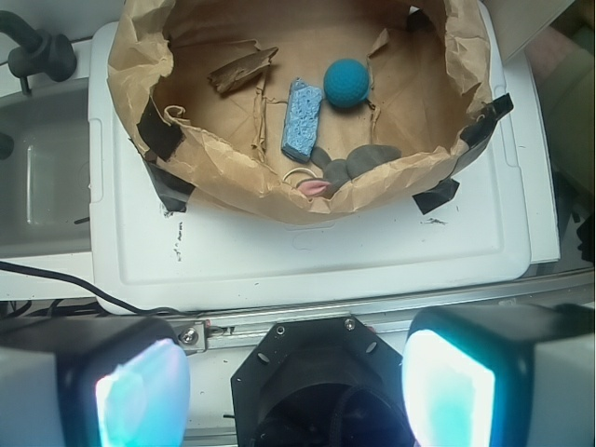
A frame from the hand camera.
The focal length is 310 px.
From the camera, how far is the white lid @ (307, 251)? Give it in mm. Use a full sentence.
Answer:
The white lid @ (307, 251) appears at a camera distance of 273 millimeters.
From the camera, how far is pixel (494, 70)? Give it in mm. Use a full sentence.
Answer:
Pixel (494, 70) appears at a camera distance of 274 millimeters.
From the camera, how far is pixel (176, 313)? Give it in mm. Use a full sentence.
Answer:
Pixel (176, 313) appears at a camera distance of 274 millimeters.
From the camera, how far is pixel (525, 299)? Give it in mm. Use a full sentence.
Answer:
Pixel (525, 299) appears at a camera distance of 264 millimeters.
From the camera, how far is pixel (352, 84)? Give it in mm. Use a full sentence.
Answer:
Pixel (352, 84) appears at a camera distance of 253 millimeters.
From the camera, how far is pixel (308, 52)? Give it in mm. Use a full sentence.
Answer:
Pixel (308, 52) appears at a camera distance of 282 millimeters.
